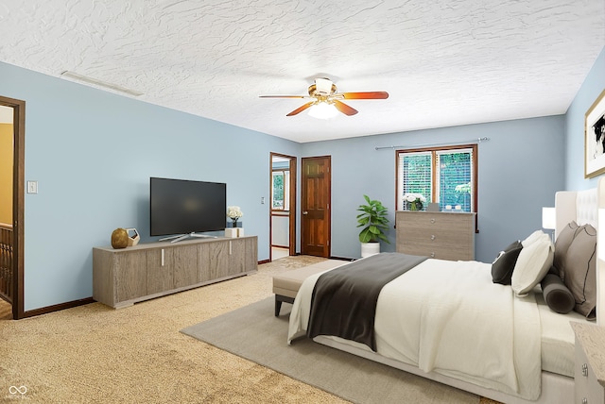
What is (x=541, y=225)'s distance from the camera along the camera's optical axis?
4.77 meters

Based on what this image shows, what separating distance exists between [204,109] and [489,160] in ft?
14.4

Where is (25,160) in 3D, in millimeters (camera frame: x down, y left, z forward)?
(-406, 2741, 3227)

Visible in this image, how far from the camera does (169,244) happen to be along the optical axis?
159 inches

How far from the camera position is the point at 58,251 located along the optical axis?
348 centimetres

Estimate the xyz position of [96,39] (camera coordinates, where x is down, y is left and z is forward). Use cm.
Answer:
(-129, 163, 259)

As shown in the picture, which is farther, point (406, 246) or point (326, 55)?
point (406, 246)

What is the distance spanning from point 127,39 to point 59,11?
1.49 ft

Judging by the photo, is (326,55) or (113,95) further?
(113,95)

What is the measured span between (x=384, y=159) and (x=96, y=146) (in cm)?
454

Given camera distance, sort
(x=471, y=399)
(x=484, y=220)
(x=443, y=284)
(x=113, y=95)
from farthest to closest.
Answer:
(x=484, y=220) → (x=113, y=95) → (x=443, y=284) → (x=471, y=399)

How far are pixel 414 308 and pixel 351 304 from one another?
0.46 metres

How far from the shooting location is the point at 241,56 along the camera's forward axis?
2883 mm

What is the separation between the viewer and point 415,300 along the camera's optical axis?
85.7 inches

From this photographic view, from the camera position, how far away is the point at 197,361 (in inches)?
93.6

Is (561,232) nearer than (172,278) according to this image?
Yes

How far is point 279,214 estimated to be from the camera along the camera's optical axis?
26.6 ft

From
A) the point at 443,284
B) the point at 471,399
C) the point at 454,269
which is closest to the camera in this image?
the point at 471,399

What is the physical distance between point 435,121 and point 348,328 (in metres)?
3.90

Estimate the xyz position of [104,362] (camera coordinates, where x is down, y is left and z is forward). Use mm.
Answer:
(1162, 1428, 2355)

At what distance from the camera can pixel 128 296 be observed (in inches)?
141

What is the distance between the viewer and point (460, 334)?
1964 mm

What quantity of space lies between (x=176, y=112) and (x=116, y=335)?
303cm
